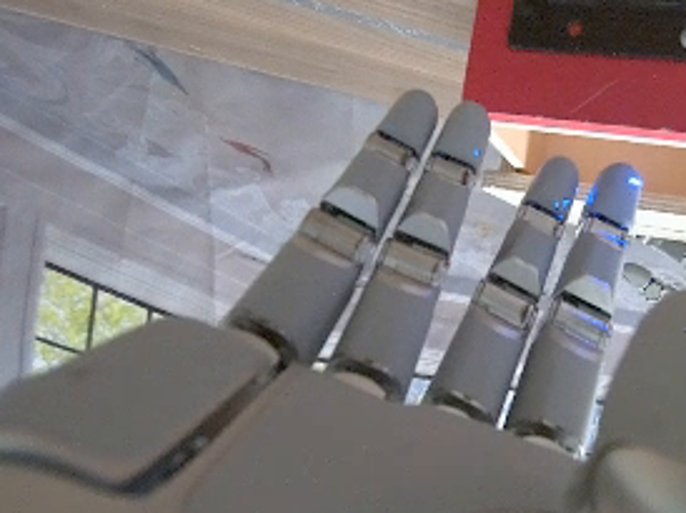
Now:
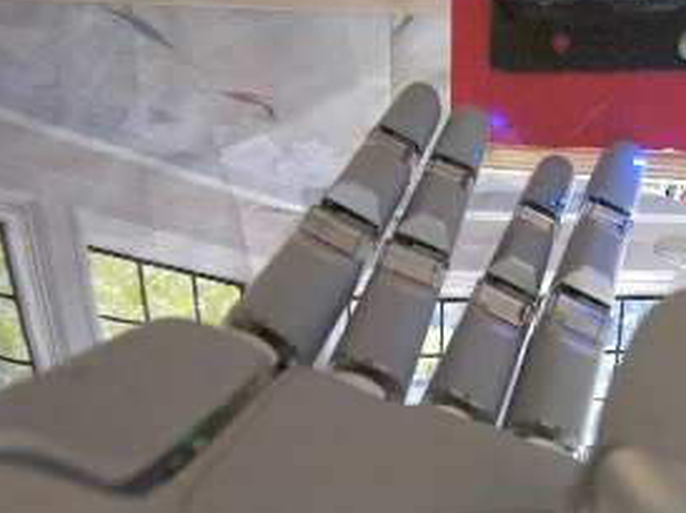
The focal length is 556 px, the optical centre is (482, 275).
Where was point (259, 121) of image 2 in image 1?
[254, 172]
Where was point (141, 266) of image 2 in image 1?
[97, 292]
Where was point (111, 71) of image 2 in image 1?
[120, 100]
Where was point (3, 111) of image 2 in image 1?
out of view
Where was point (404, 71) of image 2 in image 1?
hidden
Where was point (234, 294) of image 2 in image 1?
hidden
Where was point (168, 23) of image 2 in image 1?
[188, 71]
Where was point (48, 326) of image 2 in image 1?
out of view
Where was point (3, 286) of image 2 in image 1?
out of view
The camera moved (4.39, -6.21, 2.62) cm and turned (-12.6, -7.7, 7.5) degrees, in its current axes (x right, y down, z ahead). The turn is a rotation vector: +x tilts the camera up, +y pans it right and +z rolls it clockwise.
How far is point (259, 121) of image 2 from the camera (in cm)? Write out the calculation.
Match in image 1: (254, 172)
Lens distortion: small, but non-square pixels can throw off triangulation
Depth by eye ≈ 58.6 cm
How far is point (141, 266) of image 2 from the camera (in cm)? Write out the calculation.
Match in image 1: (97, 292)
Lens distortion: small
Corrected for the turn = (97, 292) rotated by (12.6, 7.7, -7.5) degrees = (194, 215)
Shift in x = 194 − 141 = 53 px
Pixels from centre = 194 − 482 = -288 px
Depth = (focal length × move right − pixels from centre × move ahead) ÷ shift = (556 × 4.39 − (-288) × 2.62) ÷ 53 = (2440.84 − (-754.56)) ÷ 53 = 3195.4 ÷ 53 = 60.3 cm
